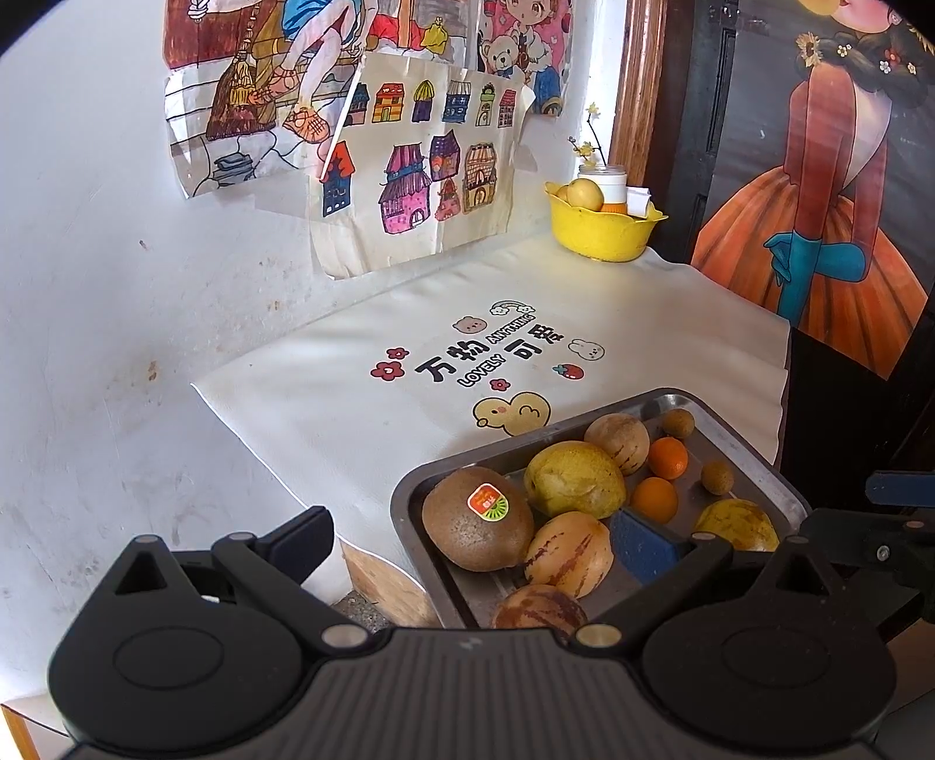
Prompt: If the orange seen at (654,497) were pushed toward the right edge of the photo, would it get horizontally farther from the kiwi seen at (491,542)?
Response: Yes.

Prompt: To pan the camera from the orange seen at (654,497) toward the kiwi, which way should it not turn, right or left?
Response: Right.

